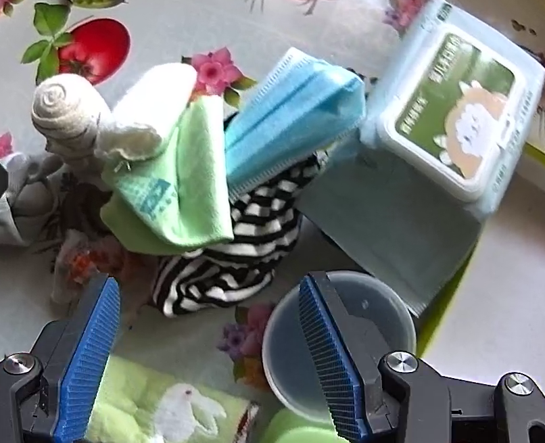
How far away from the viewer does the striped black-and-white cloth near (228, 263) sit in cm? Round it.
21
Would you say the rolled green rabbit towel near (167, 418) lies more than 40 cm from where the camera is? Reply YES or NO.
NO
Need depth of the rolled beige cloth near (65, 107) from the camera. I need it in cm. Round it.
19
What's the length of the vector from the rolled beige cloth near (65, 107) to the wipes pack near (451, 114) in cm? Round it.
20
